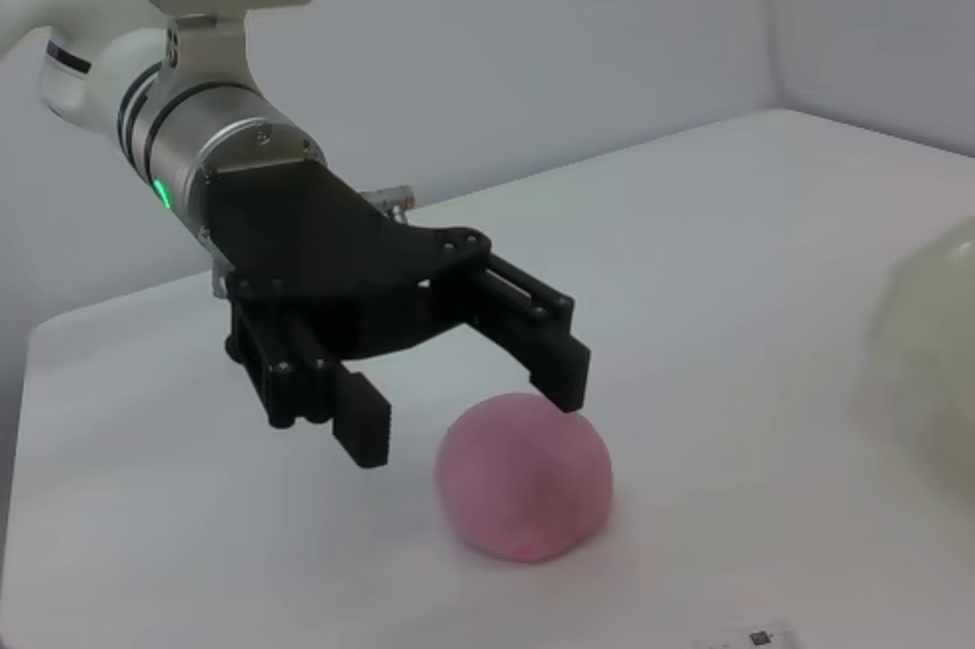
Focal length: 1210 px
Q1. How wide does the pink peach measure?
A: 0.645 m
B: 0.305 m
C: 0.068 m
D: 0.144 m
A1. C

